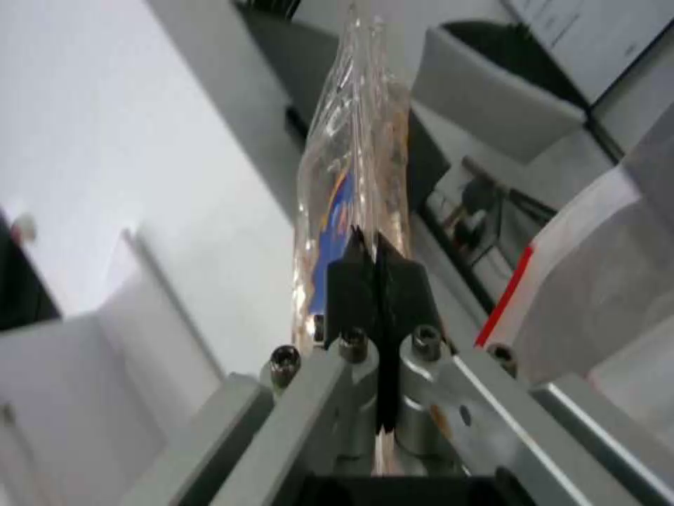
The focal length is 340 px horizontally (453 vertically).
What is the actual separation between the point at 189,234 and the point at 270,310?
1.177ft

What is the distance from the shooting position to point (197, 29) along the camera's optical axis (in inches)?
44.04

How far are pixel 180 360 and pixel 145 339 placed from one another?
190 mm

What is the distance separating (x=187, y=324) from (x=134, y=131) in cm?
53.6

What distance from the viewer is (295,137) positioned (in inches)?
39.61

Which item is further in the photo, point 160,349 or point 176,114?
point 160,349

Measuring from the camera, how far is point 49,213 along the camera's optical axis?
59.74 inches

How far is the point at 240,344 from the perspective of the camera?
3.703 ft

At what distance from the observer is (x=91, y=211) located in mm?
1373

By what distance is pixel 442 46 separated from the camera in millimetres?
1450

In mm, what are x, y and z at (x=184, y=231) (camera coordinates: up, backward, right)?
(53, -1150, -518)

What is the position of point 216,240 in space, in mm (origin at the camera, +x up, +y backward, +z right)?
(28, -1085, -387)

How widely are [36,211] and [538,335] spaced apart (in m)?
2.021

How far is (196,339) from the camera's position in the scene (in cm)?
120.7

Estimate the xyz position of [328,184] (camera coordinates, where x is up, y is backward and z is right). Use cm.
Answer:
(2.5, -16.8, -0.5)

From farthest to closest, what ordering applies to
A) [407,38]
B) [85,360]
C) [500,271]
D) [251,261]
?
[407,38] > [500,271] > [85,360] > [251,261]

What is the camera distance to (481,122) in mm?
1669

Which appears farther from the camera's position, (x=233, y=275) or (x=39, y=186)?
(x=39, y=186)

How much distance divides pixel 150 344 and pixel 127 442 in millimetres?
266

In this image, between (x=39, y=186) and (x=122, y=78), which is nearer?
(x=122, y=78)

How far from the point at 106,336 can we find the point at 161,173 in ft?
2.025

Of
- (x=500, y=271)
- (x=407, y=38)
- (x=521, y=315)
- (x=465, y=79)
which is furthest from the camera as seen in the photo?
(x=407, y=38)

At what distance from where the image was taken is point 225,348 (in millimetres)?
1164
